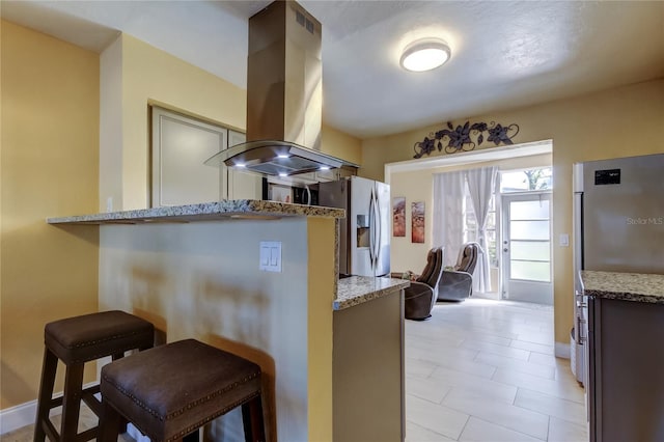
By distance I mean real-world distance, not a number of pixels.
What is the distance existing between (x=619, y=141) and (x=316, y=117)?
2.78 m

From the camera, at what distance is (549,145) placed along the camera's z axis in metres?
3.30

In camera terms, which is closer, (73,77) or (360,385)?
(360,385)

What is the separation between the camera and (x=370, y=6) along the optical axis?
1814 mm

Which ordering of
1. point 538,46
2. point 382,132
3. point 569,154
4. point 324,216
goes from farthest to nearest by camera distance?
1. point 382,132
2. point 569,154
3. point 538,46
4. point 324,216

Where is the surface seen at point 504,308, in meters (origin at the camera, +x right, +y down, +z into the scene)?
(2.71, 1.37, 4.78)

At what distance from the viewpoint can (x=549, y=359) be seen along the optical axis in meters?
2.85

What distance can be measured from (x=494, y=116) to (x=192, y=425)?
12.7 feet

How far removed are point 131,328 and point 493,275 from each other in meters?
5.62

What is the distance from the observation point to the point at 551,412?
2.01 meters

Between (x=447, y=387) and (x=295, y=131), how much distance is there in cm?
221

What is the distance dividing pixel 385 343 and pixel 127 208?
6.07 feet

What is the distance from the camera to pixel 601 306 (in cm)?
134

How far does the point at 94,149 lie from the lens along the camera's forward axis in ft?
7.35

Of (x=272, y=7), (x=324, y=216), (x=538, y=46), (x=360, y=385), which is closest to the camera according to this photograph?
(x=324, y=216)

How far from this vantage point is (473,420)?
76.1 inches

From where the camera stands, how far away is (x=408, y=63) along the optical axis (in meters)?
2.34

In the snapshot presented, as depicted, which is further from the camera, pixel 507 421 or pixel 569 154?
pixel 569 154

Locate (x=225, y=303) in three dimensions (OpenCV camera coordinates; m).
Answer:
(-0.45, 0.35, 1.29)

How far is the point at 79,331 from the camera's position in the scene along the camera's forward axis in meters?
1.35

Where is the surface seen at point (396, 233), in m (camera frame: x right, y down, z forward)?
(1.42, 0.28, 6.69)

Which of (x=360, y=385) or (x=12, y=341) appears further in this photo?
(x=12, y=341)

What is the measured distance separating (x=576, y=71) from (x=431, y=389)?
112 inches
